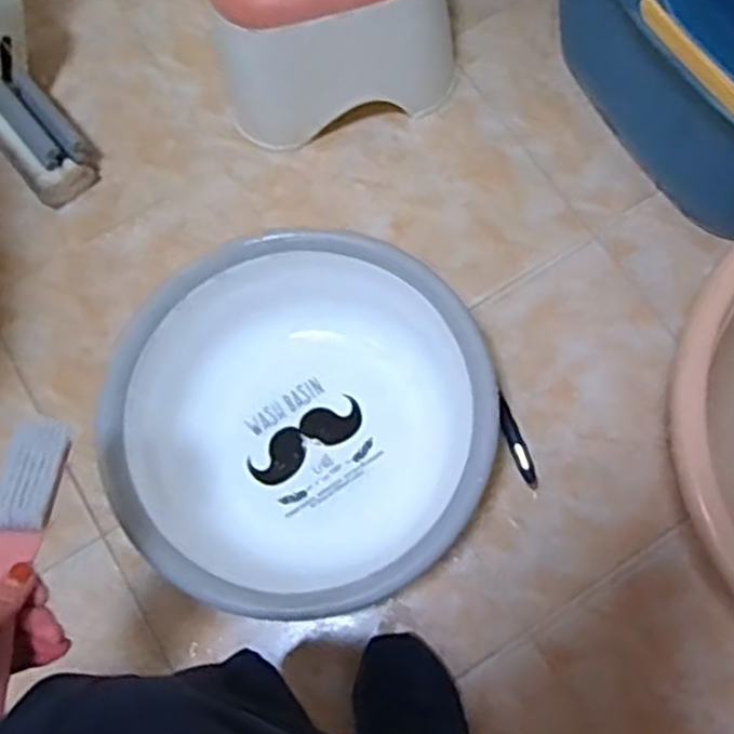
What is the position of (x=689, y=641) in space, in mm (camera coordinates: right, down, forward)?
(301, 256, 753)

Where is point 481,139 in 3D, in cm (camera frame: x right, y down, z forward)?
(13.0, -25.7, 90.8)

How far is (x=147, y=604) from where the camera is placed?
0.794 meters

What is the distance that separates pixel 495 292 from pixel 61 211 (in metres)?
0.489

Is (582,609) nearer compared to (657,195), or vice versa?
(582,609)

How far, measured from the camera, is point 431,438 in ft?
2.642

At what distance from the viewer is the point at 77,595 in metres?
0.784

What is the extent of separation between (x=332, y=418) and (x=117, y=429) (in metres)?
0.213

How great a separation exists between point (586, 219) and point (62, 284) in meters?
0.566

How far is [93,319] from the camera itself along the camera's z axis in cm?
89.0

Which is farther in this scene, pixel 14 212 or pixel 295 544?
pixel 14 212

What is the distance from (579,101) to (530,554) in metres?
0.505

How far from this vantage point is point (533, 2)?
3.112ft

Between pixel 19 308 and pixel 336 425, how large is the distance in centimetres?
36.0

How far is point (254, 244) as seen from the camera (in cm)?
76.0

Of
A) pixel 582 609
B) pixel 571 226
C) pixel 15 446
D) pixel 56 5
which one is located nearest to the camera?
pixel 15 446

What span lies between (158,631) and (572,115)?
0.692 metres

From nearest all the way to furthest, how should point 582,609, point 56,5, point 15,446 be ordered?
point 15,446 < point 582,609 < point 56,5

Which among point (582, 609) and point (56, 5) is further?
point (56, 5)

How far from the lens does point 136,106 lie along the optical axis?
973mm

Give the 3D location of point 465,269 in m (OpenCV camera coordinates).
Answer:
(0.106, -0.105, 0.865)

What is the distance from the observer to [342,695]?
30.72 inches

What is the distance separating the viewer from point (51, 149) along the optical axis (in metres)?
0.870
